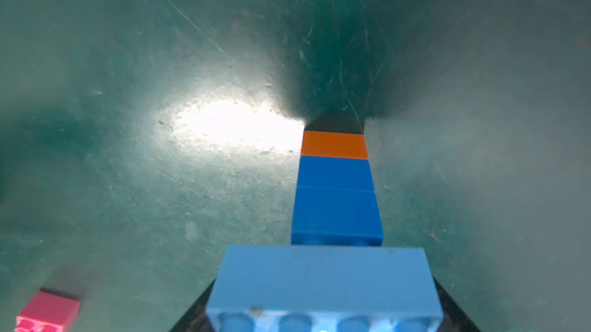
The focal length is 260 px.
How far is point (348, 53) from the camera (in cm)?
11.4
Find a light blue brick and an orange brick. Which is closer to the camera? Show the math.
Light blue brick: at (327, 285), depth ≈ 7.1 cm
Orange brick: at (322, 143), depth ≈ 12.3 cm
Depths: 7.1 < 12.3
Answer: light blue brick
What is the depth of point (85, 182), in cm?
15.7
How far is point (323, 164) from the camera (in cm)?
11.2
